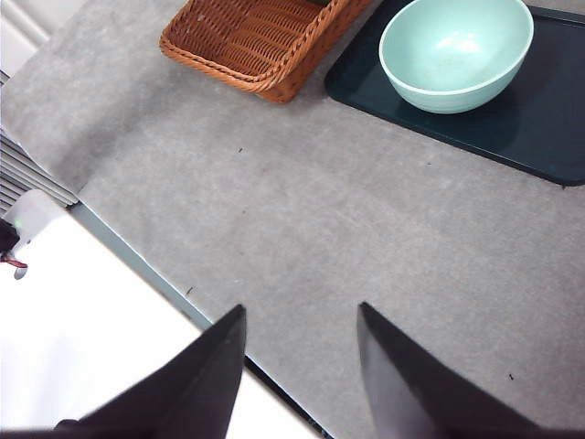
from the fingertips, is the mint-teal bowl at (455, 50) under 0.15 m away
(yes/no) no
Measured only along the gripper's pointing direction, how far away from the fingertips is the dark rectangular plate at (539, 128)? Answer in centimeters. about 24.1 cm
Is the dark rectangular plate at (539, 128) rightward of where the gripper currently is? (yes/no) yes
